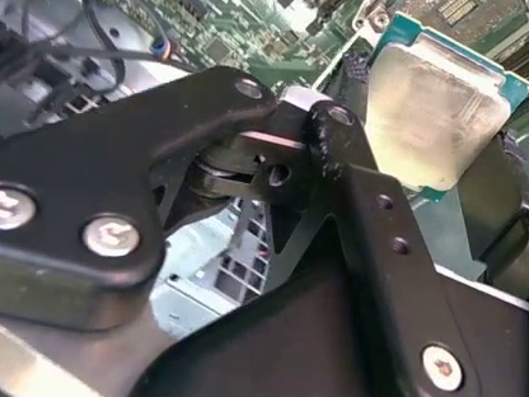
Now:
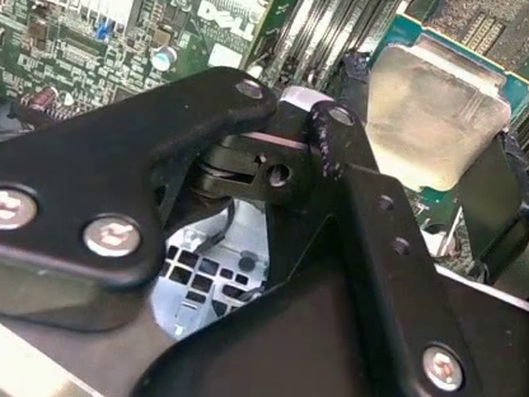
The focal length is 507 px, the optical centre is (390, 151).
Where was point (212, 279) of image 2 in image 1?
hidden
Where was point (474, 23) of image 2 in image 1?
out of view
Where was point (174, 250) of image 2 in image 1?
hidden
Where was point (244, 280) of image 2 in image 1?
hidden
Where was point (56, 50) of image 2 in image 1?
out of view
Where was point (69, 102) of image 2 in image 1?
out of view
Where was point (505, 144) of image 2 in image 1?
on the gripper
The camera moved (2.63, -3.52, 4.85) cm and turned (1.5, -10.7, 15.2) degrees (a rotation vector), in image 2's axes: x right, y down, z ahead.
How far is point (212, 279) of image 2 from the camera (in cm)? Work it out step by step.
In image 1: hidden, so can't triangulate
Depth by eye ≈ 30.5 cm
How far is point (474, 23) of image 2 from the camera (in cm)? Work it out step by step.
In image 1: out of view, so can't triangulate
Depth by eye ≈ 21.6 cm
